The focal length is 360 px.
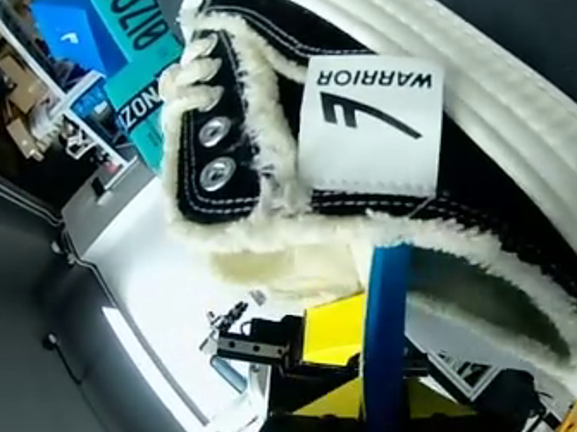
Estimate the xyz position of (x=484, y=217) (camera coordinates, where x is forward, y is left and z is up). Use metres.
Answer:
(0.076, -0.046, 0.000)

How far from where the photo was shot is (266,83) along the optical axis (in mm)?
116

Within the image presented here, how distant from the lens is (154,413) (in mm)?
2570

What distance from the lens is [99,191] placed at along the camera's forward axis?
322.3 centimetres

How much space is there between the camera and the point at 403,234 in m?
0.083

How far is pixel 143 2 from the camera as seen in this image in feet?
2.176

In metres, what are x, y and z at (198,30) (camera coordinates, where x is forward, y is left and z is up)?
(0.143, 0.044, 0.081)

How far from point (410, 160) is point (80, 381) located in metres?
3.463

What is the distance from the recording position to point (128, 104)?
0.506 meters

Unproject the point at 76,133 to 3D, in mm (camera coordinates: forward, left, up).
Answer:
(2614, 1817, 694)

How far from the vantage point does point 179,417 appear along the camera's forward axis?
2.437m

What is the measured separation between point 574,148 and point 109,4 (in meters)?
0.832

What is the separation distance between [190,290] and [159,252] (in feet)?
1.576

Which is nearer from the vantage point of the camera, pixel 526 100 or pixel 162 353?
pixel 526 100

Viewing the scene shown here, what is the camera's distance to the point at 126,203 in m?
3.312

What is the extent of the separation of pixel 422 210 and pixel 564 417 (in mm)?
3362

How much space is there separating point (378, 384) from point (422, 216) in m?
0.044

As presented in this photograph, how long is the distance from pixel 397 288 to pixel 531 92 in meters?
0.065

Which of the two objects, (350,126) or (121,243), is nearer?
(350,126)

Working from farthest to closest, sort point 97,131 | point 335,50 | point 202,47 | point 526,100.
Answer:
point 97,131 > point 202,47 > point 335,50 > point 526,100

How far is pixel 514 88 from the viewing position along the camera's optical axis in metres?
0.079

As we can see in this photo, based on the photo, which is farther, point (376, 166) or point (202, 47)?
point (202, 47)

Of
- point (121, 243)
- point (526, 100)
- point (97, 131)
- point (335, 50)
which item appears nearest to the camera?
point (526, 100)
